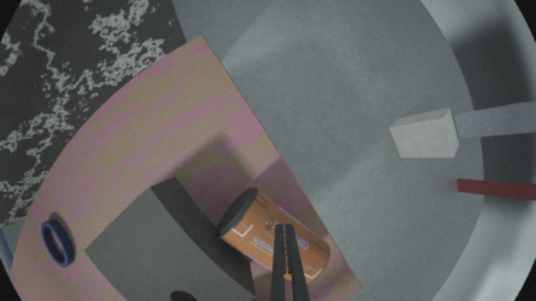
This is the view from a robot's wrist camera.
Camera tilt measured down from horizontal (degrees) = 79
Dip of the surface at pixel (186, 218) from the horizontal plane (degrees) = 90
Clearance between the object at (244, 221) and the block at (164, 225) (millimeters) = 8
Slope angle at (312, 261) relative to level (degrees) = 17
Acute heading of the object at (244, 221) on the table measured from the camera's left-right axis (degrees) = 41
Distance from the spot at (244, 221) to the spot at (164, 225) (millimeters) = 71
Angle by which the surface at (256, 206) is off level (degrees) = 42
